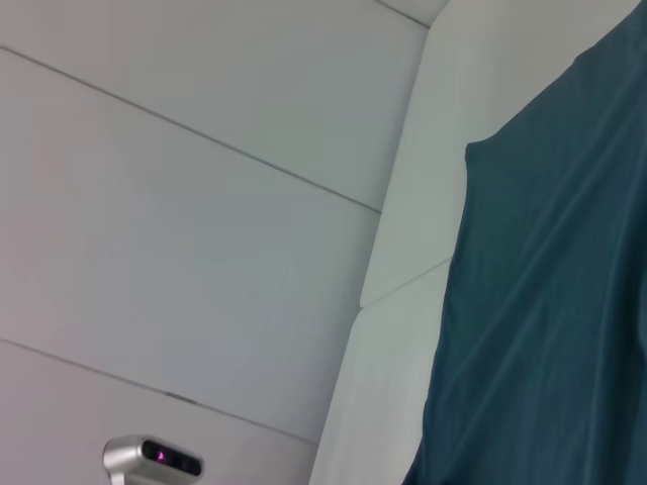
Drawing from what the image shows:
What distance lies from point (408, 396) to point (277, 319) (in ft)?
1.14

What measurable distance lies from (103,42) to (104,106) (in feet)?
0.35

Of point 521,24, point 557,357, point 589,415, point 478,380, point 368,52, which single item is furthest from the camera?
point 368,52

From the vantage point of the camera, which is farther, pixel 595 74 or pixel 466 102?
pixel 466 102

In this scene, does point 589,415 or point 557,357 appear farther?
point 557,357

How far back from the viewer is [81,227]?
91.8 centimetres

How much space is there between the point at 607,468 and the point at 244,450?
2.120ft

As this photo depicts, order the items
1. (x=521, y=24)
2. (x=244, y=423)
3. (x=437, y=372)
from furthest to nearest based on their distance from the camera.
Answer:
1. (x=244, y=423)
2. (x=521, y=24)
3. (x=437, y=372)

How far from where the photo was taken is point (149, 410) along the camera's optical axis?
89.1 cm

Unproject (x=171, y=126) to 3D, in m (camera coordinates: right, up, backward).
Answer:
(-0.253, 0.190, -0.984)

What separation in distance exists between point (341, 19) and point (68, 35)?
463 millimetres

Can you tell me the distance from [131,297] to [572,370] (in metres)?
0.67

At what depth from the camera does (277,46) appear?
1.07 metres

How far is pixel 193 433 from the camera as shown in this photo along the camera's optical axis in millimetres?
900

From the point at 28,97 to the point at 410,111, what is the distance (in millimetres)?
616

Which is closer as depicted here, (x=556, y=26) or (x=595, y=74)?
(x=595, y=74)

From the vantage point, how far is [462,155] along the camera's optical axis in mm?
779

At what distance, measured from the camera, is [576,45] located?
1.989ft

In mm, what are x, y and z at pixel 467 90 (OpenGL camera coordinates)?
(191, 214, -852)

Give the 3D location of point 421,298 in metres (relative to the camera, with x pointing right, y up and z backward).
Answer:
(0.109, -0.064, -0.731)

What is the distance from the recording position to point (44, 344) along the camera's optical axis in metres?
0.88

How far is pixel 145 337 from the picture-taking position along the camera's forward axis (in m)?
0.91

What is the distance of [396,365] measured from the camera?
0.73 meters
